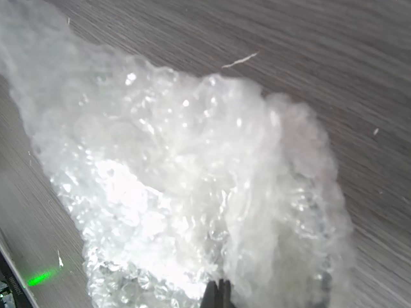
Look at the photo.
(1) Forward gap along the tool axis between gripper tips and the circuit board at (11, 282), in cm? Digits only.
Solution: 14.7
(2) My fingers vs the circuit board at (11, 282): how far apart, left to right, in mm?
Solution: left 317
